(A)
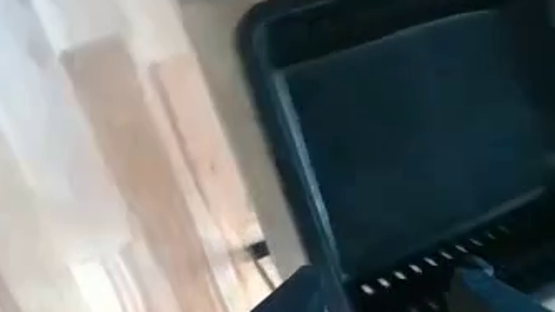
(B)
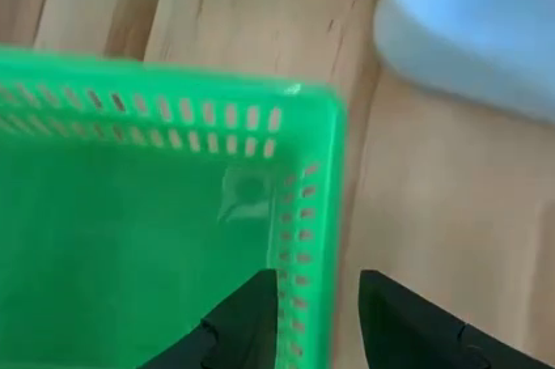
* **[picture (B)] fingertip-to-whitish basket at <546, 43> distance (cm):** 16.5
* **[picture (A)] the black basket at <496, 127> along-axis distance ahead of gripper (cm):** 12.8
